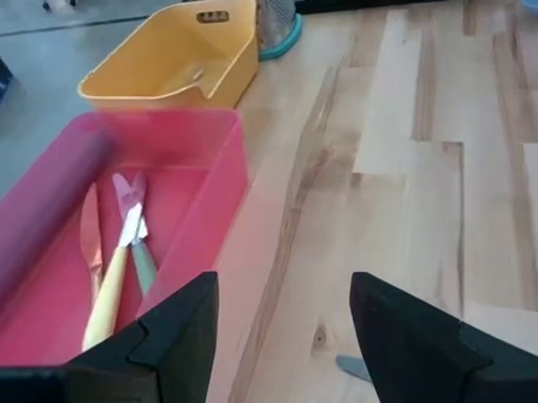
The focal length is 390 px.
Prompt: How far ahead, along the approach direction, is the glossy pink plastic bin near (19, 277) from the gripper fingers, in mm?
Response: 211 millimeters.

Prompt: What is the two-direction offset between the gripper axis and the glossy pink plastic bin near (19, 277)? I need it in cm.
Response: Left: 21.7 centimeters; down: 11.1 centimeters.

